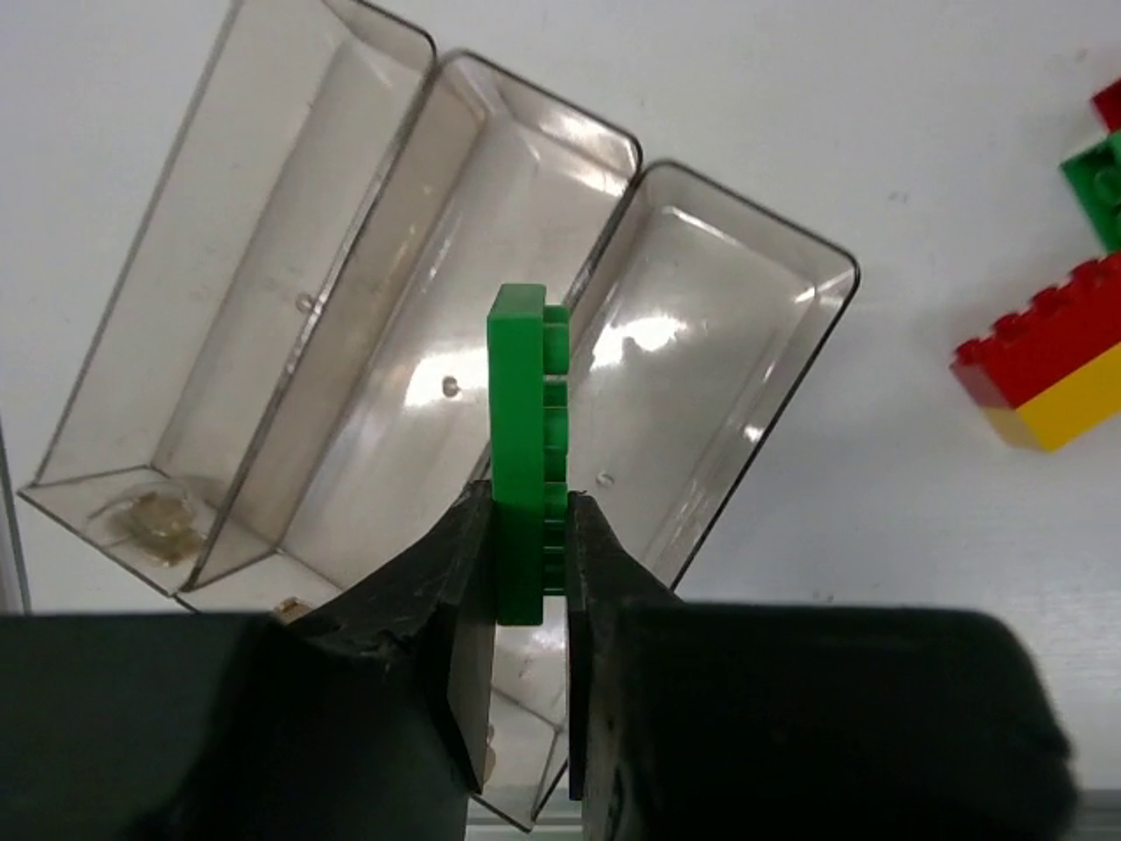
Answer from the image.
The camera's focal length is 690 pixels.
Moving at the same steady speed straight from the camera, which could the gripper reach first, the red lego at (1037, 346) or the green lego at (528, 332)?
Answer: the green lego
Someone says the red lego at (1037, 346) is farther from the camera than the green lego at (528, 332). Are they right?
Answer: yes
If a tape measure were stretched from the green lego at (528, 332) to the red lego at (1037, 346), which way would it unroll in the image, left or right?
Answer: right
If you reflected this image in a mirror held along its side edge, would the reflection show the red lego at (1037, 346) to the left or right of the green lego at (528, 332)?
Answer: left
